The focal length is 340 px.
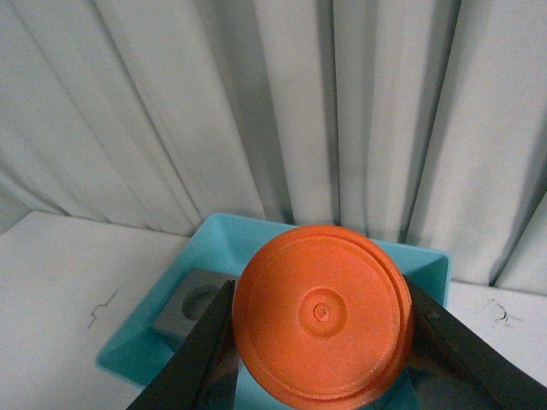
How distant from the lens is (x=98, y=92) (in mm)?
421

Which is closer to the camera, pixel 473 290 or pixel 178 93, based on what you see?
pixel 178 93

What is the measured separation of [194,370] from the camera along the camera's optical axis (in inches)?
2.60

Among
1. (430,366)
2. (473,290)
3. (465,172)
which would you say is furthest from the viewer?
(473,290)

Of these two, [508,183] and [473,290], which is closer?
[508,183]

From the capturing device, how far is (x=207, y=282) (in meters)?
0.418

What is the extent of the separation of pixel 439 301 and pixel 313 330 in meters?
0.305

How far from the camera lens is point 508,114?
28.0 centimetres

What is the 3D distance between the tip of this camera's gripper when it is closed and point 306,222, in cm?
35.3

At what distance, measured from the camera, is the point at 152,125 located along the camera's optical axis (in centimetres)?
44.9

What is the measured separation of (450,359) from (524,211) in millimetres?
357

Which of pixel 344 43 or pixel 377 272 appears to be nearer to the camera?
pixel 377 272

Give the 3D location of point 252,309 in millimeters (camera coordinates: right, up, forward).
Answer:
(-5, -25, 86)

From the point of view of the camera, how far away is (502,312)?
16.12 inches

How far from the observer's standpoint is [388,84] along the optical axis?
0.931ft

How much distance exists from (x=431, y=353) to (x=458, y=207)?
33.1 cm

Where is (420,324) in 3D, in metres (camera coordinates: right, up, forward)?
(0.034, -0.027, 0.078)

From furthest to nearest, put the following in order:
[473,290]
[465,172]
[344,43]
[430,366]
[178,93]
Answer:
[473,290] > [178,93] > [465,172] > [344,43] > [430,366]

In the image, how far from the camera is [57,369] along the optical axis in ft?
1.525

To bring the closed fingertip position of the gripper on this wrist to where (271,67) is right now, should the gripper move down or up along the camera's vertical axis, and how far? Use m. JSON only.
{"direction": "up", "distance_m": 0.150}

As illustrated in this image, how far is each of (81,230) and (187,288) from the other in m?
0.400

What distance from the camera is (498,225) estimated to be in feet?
1.208

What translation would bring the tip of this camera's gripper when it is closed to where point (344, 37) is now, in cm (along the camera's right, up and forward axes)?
(4.9, 16.3, 17.6)

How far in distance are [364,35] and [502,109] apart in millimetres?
130

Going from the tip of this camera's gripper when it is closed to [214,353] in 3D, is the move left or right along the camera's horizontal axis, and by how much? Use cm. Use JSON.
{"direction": "left", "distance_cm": 2.0}

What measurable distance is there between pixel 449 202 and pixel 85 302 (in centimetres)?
54.6

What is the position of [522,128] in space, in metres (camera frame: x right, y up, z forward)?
(0.212, 0.069, 0.287)
